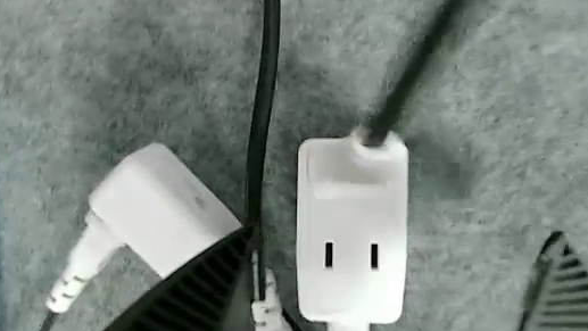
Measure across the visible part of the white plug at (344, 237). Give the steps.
Physical span ≈ 2.7 cm
Endpoints: (296, 237), (407, 239)
Span in pixels = √((407 − 296)² + (239 − 237)²) = 111 px
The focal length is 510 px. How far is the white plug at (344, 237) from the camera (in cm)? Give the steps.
Depth = focal length × physical span ÷ span in pixels = 510 × 2.7 ÷ 111 = 12.4 cm
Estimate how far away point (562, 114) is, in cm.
13.6
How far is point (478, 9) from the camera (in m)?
0.142
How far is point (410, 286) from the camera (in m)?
0.152
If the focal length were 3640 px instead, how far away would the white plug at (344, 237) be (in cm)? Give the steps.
Depth = focal length × physical span ÷ span in pixels = 3640 × 2.7 ÷ 111 = 88.5 cm
